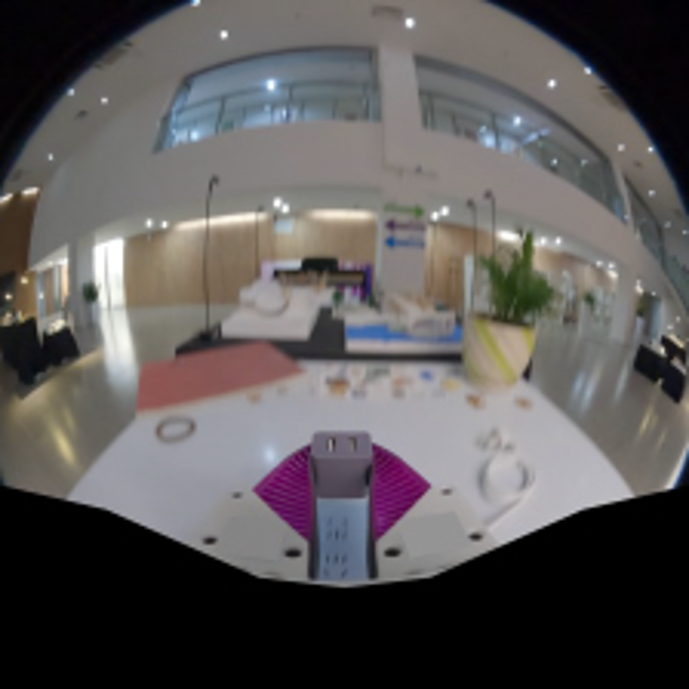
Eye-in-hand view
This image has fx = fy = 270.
Estimate how far from the lens the spot at pixel 259,324 is. Answer in meters.
~0.97 m

Find which of the spot at pixel 376,179 and the spot at pixel 364,229 lies farther from the camera.
the spot at pixel 364,229

What is the depth value of the spot at pixel 146,275 in meters?
~5.49 m

